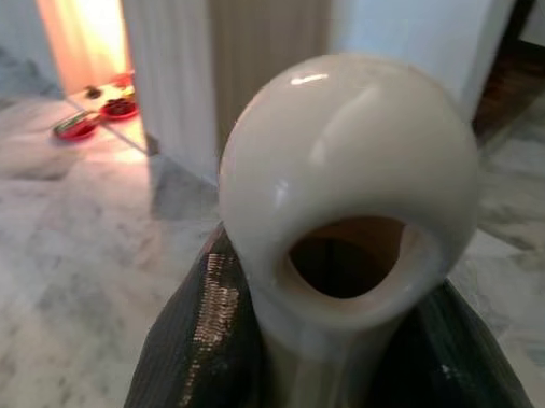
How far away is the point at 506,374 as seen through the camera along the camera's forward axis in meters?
0.07

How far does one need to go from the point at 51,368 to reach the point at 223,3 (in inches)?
33.78

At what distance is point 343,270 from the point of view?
0.06 meters

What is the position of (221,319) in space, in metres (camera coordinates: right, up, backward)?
(-0.007, -0.017, -0.063)

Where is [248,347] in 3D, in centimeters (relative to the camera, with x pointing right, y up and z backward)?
(-0.3, -2.1, -6.3)

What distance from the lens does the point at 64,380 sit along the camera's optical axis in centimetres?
87.4

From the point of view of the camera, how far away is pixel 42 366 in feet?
2.93

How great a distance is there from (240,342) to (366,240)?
2.3cm

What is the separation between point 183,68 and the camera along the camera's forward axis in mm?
1133

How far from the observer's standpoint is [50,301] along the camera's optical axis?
1010 millimetres

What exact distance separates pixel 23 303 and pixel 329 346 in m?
1.13

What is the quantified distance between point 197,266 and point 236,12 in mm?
1052

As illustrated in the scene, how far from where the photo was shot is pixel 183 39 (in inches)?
42.30

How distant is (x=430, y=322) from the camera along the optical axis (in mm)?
68

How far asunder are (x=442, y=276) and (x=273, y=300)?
0.02m

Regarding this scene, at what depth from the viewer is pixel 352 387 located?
0.07 metres

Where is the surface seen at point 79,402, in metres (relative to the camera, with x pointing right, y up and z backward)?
(-0.373, -0.383, -0.845)
